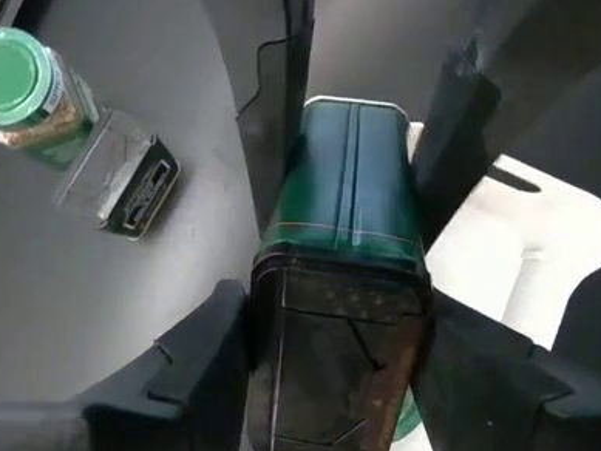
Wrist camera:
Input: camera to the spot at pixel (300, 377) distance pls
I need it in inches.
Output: 4.1 inches
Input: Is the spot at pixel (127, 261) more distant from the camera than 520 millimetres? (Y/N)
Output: N
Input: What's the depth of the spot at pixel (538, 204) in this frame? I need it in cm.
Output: 29.8 centimetres
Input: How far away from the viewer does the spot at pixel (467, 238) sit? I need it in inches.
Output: 13.5 inches
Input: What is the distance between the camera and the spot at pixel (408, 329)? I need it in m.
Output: 0.094 metres
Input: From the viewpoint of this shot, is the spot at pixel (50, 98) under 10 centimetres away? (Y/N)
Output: N
